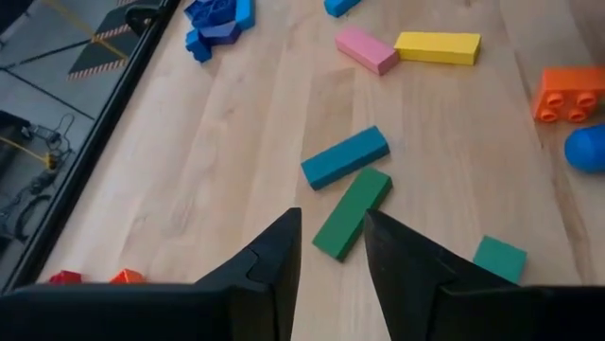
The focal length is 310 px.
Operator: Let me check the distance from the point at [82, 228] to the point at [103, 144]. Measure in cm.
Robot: 12.6cm
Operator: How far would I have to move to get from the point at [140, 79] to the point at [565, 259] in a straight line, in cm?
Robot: 54.9cm
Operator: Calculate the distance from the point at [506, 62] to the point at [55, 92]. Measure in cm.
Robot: 349.3cm
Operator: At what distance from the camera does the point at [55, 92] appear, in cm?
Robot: 271.0cm
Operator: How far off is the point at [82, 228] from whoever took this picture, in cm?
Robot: 35.2cm
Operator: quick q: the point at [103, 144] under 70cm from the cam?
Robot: Yes
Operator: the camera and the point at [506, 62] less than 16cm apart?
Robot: No
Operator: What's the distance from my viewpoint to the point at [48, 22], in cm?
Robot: 346.6cm
